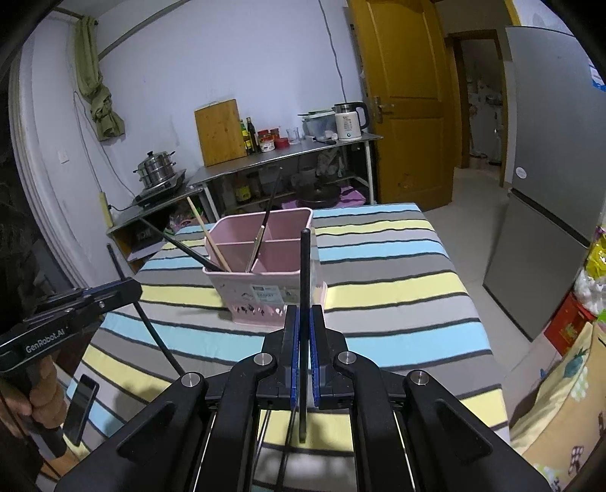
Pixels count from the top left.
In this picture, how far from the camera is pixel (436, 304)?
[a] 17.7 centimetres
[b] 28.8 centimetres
b
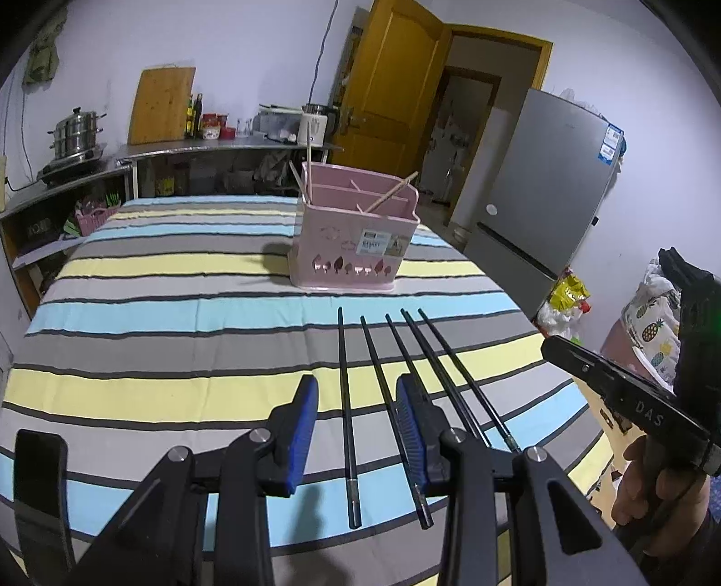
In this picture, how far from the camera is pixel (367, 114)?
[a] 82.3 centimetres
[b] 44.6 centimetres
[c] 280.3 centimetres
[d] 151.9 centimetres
d
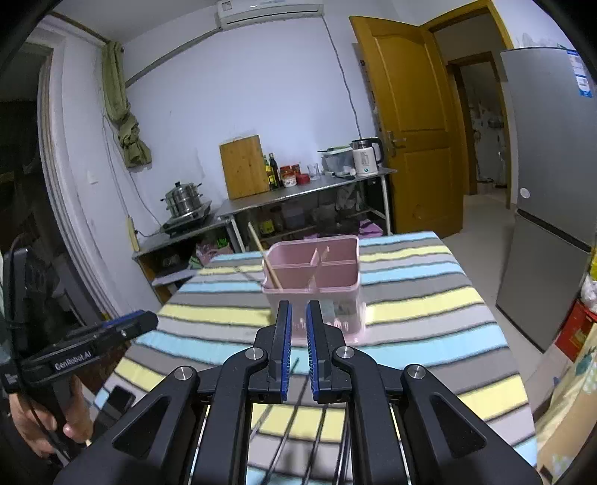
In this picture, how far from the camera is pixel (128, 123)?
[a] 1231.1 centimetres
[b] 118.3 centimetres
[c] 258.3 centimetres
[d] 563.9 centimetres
b
